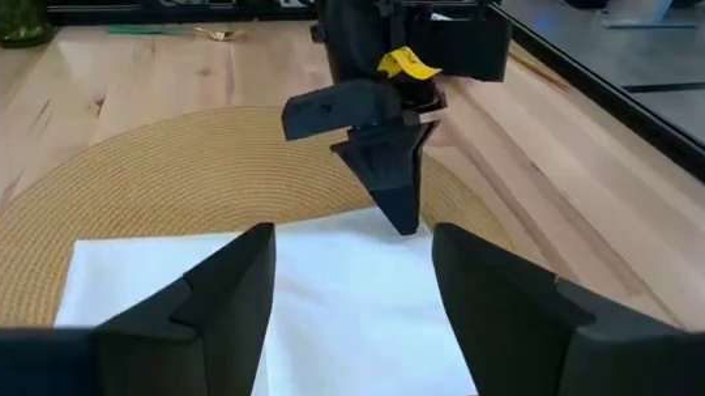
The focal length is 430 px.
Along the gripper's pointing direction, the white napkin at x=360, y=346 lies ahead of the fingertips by 0.093 m.
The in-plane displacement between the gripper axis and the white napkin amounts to 0.012 m right and 0.121 m down.
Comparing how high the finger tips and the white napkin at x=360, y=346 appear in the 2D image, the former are higher.
